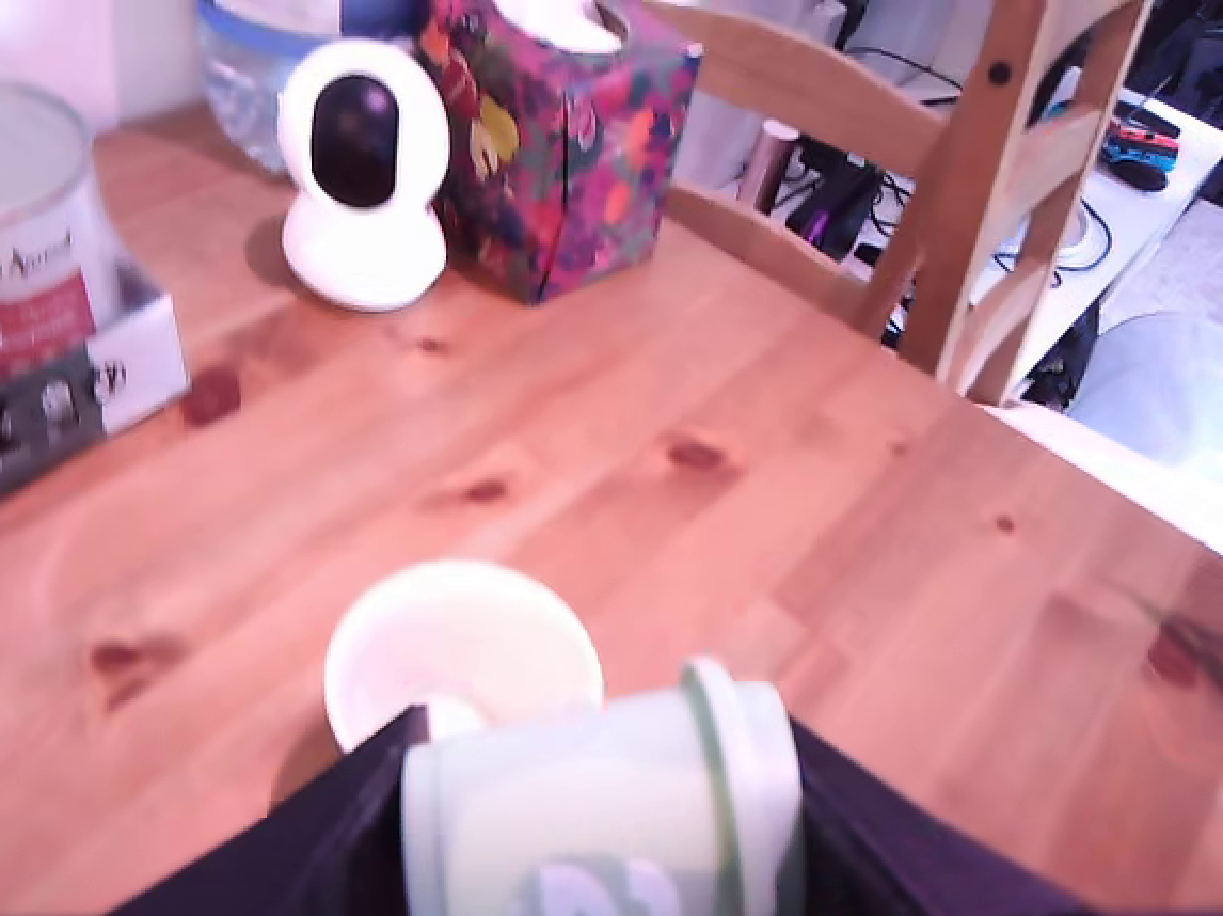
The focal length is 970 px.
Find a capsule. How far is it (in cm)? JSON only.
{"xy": [602, 850], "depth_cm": 10.0}
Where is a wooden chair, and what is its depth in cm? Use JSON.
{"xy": [967, 193], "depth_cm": 65.9}
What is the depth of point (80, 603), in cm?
37.2
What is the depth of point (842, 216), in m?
1.161
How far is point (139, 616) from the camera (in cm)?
37.2
